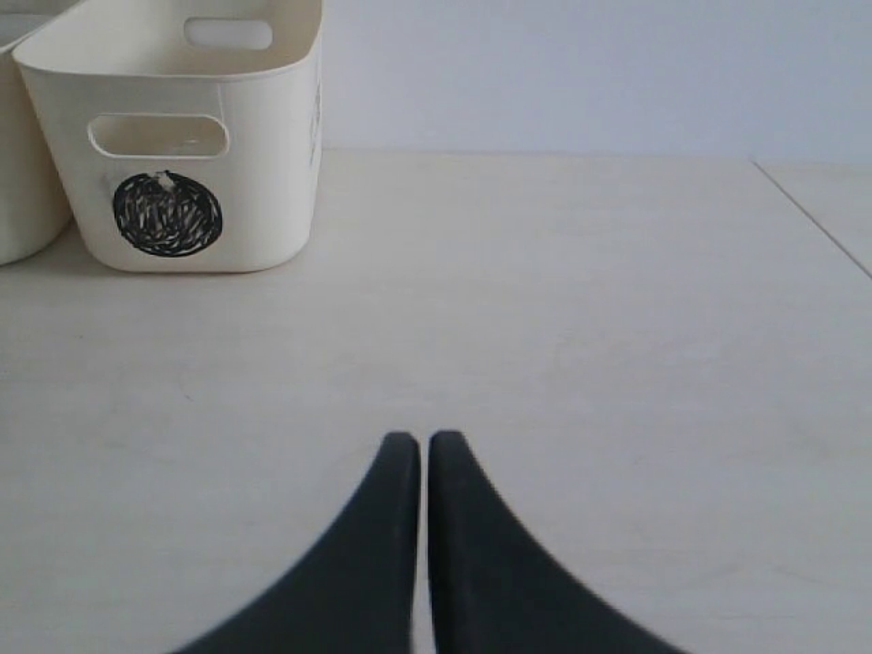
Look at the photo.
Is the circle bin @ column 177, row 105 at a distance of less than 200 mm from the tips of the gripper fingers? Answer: No.
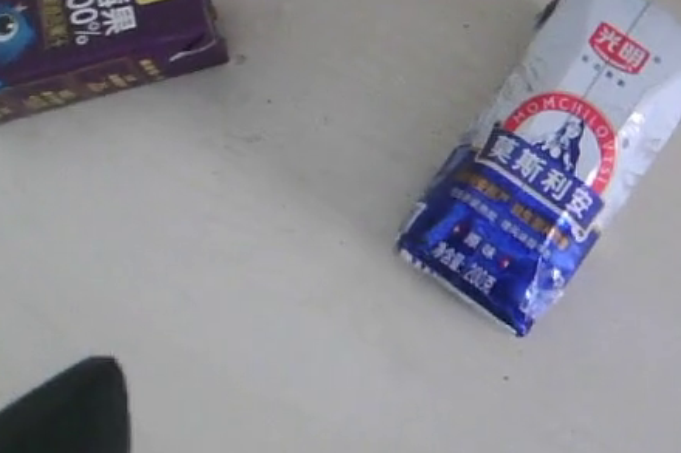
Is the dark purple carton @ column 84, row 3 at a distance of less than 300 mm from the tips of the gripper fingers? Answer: Yes.
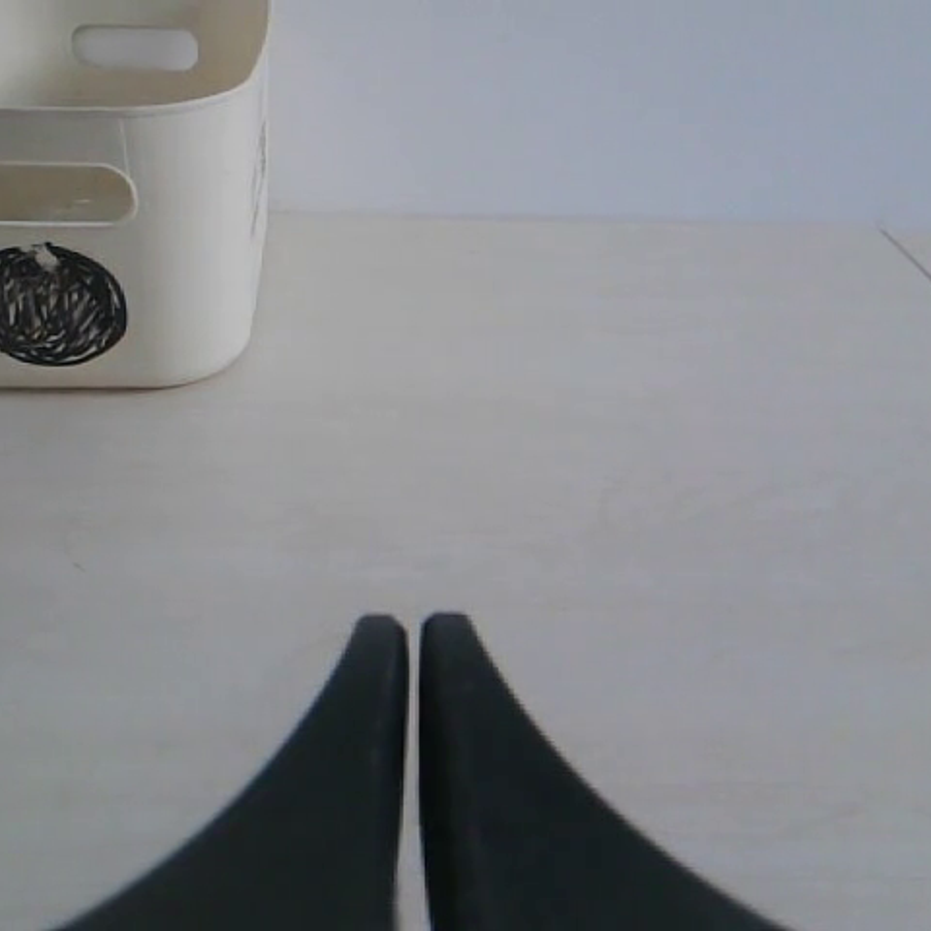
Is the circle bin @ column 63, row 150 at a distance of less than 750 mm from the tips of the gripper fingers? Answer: Yes.
